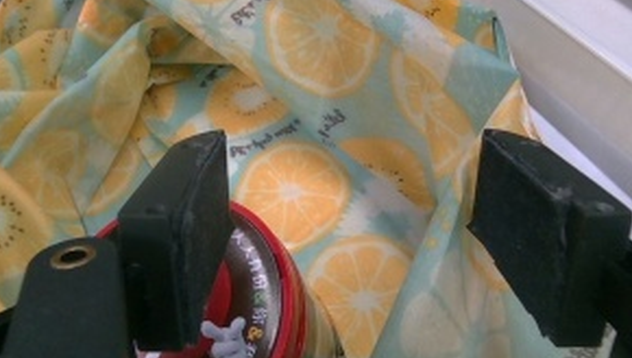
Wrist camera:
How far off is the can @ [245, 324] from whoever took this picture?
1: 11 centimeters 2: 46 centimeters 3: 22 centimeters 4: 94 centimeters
1
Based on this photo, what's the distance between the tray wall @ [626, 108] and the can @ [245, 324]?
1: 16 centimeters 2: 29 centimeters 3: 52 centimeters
1
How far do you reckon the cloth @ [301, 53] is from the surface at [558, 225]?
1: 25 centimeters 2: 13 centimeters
2
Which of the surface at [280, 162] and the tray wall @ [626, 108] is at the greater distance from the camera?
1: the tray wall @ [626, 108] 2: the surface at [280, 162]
2
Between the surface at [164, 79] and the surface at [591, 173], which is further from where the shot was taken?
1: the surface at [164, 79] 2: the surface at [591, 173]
1
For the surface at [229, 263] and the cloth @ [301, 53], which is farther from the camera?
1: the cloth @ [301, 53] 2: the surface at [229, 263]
1
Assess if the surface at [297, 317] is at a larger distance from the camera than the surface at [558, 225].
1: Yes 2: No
1
